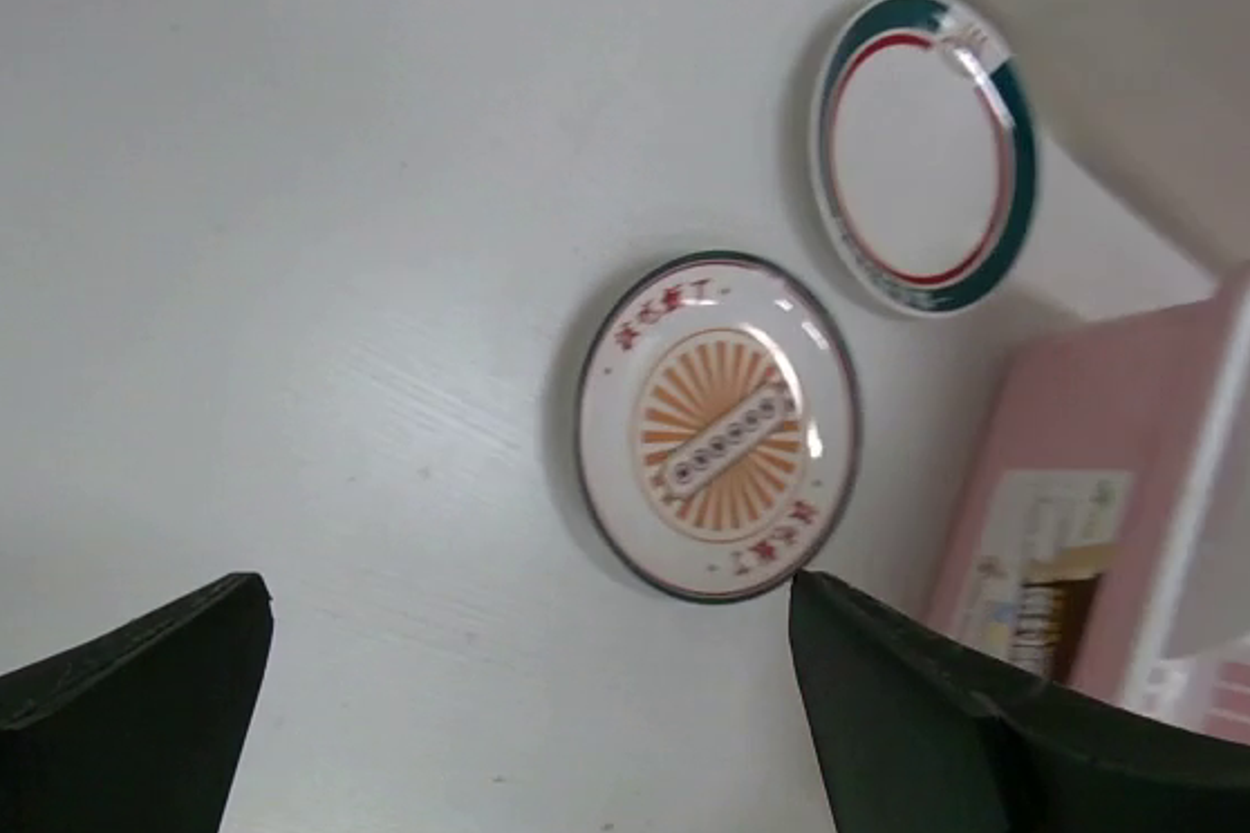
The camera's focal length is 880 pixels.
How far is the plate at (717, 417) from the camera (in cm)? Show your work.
True size ~ 17.7 cm
Edge pixels: (717, 251), (717, 601)
Size in pixels = 601 - 251 = 350 px
Distance = focal length * true size / size in pixels = 880 * 17.7 / 350 = 44.5 cm
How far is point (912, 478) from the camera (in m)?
0.525
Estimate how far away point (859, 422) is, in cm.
48.3
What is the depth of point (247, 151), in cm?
35.4
